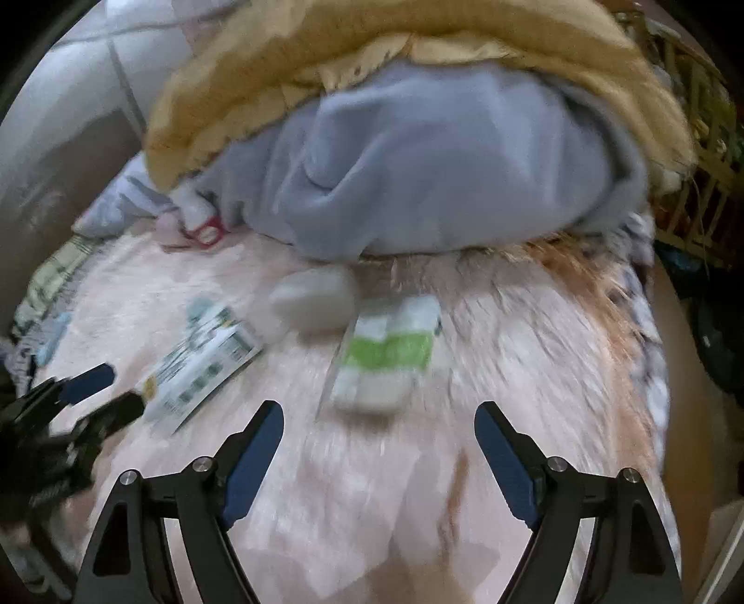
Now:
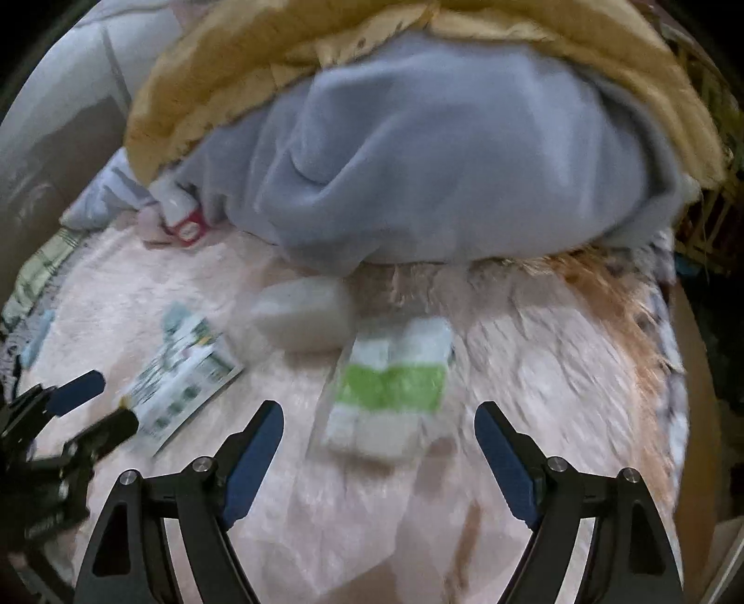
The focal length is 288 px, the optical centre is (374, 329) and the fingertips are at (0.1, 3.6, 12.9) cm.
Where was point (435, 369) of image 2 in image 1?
[424, 336]
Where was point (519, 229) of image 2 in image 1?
[492, 220]
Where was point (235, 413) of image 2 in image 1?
[253, 390]
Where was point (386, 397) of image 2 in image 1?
[384, 361]
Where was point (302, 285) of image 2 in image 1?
[314, 274]
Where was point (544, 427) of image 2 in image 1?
[522, 386]
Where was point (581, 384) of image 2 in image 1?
[554, 348]
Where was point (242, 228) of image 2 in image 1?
[259, 231]
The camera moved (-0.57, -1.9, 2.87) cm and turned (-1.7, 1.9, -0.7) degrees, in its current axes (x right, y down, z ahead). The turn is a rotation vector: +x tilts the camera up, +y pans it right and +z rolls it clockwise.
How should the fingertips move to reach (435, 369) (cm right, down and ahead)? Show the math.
Same point in image 1: (424, 336)
Lens distortion: small
Without the rotation = (424, 336) rotated by (1.7, -1.9, 0.7) degrees = (414, 328)
Parallax in y = 328 − 369 = -41 px
Pixels from centre = 328 − 329 = -1 px
Depth = (focal length × move down − pixels from centre × move ahead) ÷ parallax = (288 × (-1.9) − (-1) × 2.87) ÷ (-41) = (-547.2 − (-2.87)) ÷ (-41) = -544.33 ÷ (-41) = 13.3 cm
Right of the camera = (x − centre x) × depth ÷ focal length = (435 − 374) × 13.3 ÷ 288 = 2.8 cm
Down from the camera = (y − centre y) × depth ÷ focal length = (369 − 329) × 13.3 ÷ 288 = 1.8 cm
Offset = (right, down, depth) − fingertips = (2.8, 1.8, 13.3) − (0.1, 3.6, 12.9) = (2.7, -1.8, 0.4) cm
Would closing now pinch that exact spot? maybe
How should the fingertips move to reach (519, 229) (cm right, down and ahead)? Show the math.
Same point in image 1: (492, 220)
Lens distortion: too large to triangulate
Depth ≈ 12.2 cm
Right of the camera ≈ 7.1 cm
Down from the camera ≈ -4.9 cm
Offset = (right, down, depth) − fingertips = (7.1, -4.9, 12.2) − (0.1, 3.6, 12.9) = (7.0, -8.5, -0.7) cm
Would closing now pinch that exact spot? no
